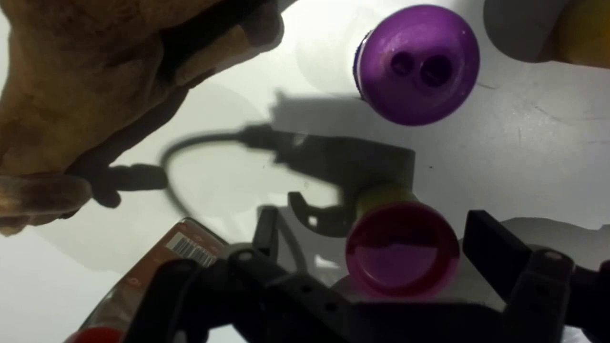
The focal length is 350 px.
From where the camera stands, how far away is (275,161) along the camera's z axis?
0.685 ft

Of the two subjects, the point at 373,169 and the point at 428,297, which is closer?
the point at 428,297

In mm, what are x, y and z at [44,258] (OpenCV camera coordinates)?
(-183, 59, 244)

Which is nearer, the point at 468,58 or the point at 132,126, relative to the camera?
the point at 468,58

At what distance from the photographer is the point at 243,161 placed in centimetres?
21.1

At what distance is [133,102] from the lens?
0.162m

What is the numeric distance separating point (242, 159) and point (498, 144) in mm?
147

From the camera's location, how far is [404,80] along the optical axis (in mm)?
131

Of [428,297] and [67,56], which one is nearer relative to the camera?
[67,56]

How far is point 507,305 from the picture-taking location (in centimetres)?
8.6

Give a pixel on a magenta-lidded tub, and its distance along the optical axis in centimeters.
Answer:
(402,257), 15.9 centimeters

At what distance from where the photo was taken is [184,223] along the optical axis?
0.220m

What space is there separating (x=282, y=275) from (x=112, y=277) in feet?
0.656

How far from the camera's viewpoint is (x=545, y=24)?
175mm

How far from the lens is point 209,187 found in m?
0.217

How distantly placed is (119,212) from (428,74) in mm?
203

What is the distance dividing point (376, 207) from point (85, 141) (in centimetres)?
13.9

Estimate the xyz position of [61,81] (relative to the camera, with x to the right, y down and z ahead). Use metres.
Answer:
(-0.096, -0.036, 0.137)
